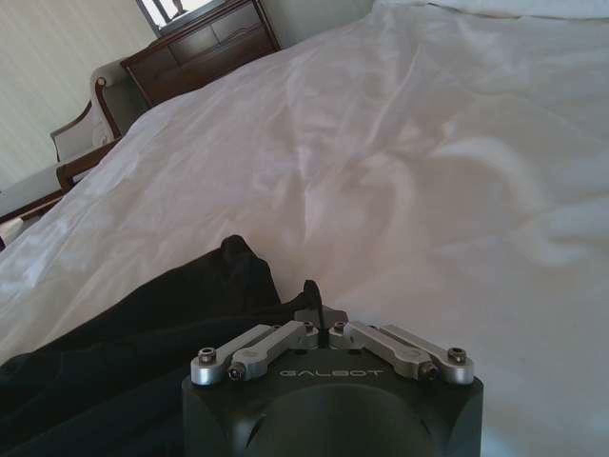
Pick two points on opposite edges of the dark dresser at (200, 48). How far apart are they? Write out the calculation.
Physical size ≈ 112.3 cm
Endpoints: (134, 80), (266, 17)
Apparent size = √((266 - 134)² + (80 - 17)²) = 146 px
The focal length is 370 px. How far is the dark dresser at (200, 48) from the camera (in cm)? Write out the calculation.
Distance = focal length × physical size / apparent size = 370 × 112.3 / 146 = 284.6 cm
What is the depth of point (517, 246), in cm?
23.4
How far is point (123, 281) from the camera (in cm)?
42.4
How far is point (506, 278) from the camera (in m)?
0.220
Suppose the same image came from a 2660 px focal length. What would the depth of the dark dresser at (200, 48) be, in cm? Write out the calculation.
Distance = focal length × physical size / apparent size = 2660 × 112.3 / 146 = 2046.0 cm
